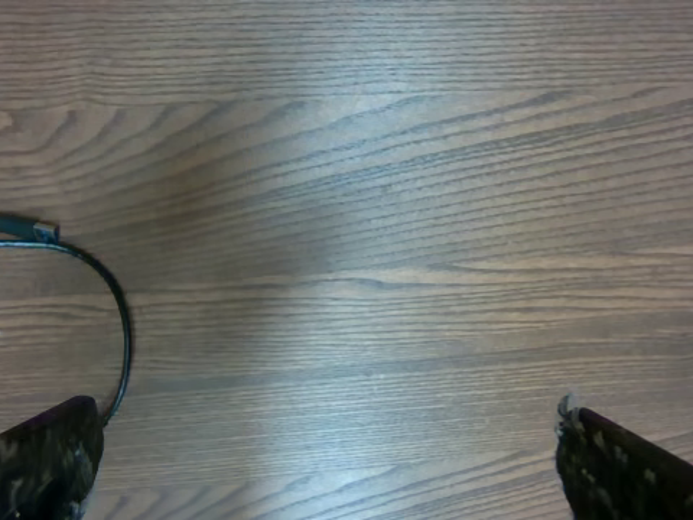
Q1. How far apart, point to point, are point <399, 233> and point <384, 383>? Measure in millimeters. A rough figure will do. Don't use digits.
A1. One hundred seventeen millimetres.

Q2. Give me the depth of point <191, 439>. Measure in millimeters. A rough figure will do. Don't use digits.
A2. Three hundred fifty-three millimetres.

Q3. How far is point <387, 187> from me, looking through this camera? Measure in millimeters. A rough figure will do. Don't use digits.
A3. Three hundred thirty-two millimetres.

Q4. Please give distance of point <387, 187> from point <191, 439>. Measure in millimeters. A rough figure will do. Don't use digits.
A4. Two hundred forty millimetres.

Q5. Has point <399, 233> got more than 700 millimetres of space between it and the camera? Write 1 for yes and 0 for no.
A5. 0

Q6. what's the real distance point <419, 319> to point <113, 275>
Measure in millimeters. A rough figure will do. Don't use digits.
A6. Two hundred twenty-two millimetres.

